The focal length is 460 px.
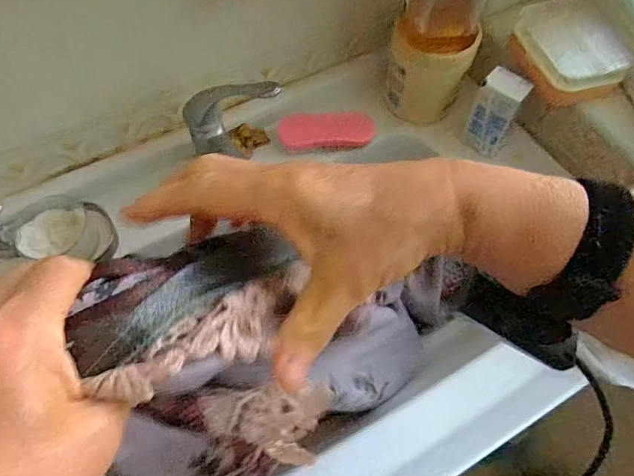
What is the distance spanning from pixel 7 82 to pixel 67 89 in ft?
0.203

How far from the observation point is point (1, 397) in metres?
0.150

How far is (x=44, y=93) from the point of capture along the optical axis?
533 millimetres

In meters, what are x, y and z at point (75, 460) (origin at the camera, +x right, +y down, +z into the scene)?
(-0.085, 0.078, 0.164)

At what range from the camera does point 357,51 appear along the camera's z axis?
0.665 m

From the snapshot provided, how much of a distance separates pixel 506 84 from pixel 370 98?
196mm

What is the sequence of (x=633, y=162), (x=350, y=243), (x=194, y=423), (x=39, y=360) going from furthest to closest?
(x=633, y=162), (x=194, y=423), (x=350, y=243), (x=39, y=360)

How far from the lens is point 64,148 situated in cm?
57.4

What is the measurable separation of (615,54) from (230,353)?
568 mm

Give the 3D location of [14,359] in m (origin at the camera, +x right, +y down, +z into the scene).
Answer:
(-0.101, 0.041, 0.155)

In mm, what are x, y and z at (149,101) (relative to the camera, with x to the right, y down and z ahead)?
(-210, -171, 573)

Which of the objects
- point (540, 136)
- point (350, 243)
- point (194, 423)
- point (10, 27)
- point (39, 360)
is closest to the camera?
point (39, 360)

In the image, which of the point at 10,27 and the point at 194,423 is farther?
the point at 10,27

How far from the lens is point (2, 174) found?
0.551 meters

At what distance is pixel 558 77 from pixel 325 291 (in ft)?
1.545

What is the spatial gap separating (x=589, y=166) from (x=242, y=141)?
0.446 meters

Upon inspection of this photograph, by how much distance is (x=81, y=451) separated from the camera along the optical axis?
0.167m

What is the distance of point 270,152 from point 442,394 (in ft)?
1.258

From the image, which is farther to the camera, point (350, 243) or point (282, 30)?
point (282, 30)

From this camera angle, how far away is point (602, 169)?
0.564 meters

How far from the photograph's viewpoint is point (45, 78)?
0.527 metres

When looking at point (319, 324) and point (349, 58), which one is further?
point (349, 58)

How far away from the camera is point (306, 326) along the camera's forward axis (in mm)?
207
